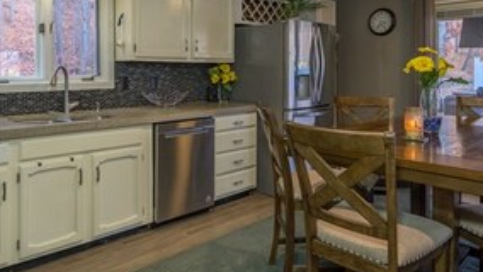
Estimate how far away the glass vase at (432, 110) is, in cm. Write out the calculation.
Edges: (429, 87), (433, 134)
True size ≈ 29.7 cm
Apparent size = √((433 - 429)² + (134 - 87)²) = 47 px
Focal length ≈ 420 px
Distance = focal length × true size / apparent size = 420 × 29.7 / 47 = 265.4 cm
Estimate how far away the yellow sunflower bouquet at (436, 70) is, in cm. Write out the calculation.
Edges: (422, 46), (465, 84)
True size ≈ 32.9 cm
Apparent size = √((465 - 422)² + (84 - 46)²) = 57 px
Distance = focal length × true size / apparent size = 420 × 32.9 / 57 = 242.4 cm
